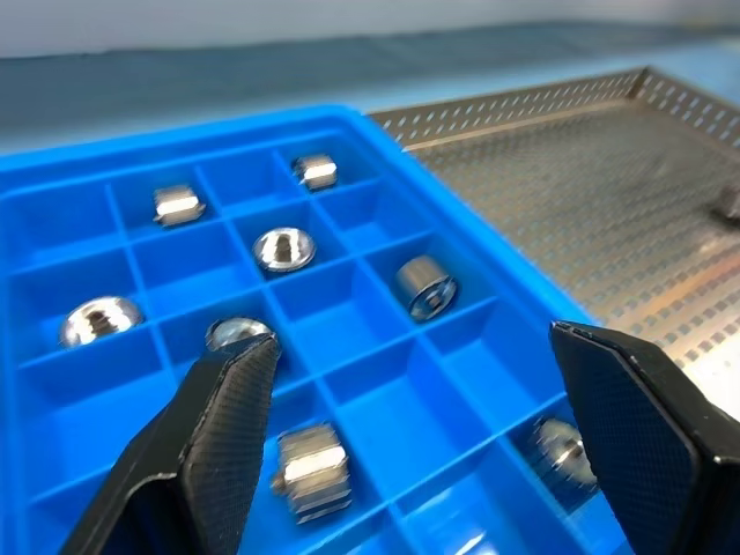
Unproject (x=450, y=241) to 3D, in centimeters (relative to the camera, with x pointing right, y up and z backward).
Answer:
(4.4, 2.2, -25.3)

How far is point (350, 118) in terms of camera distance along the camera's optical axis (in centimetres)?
31.3

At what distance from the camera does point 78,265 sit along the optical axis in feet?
0.72

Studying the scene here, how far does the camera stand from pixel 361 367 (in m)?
0.20

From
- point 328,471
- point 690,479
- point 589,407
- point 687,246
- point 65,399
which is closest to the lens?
point 690,479

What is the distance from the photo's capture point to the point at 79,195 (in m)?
0.25

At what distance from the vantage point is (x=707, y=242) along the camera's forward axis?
36.0cm

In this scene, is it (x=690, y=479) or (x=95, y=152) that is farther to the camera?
(x=95, y=152)

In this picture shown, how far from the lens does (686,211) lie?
1.278 ft

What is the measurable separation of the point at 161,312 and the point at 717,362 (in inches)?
12.79

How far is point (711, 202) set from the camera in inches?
15.92

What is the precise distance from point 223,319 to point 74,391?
70 millimetres

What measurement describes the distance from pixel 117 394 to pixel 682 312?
1.108ft

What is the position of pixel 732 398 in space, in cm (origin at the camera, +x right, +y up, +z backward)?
(20.6, -6.7, -25.5)

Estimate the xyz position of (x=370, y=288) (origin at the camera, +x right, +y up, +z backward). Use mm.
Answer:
(0, -4, -238)

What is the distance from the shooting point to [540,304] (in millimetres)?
211

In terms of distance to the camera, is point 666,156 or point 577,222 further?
point 666,156

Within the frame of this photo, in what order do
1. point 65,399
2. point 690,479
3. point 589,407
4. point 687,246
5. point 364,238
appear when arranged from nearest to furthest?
point 690,479 → point 589,407 → point 65,399 → point 364,238 → point 687,246

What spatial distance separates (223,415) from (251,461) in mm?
17

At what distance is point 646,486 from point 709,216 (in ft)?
1.35

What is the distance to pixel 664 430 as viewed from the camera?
0.218 ft

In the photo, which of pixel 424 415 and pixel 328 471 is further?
pixel 424 415

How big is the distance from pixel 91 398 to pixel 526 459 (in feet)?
0.63
